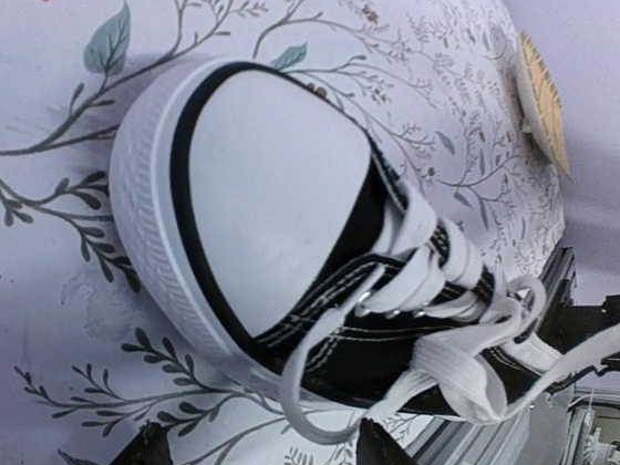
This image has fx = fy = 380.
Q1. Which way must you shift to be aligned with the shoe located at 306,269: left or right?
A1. Right

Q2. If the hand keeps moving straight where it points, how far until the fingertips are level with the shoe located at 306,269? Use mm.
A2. Approximately 18 mm

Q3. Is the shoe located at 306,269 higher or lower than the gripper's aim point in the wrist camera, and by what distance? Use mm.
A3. 44 mm up

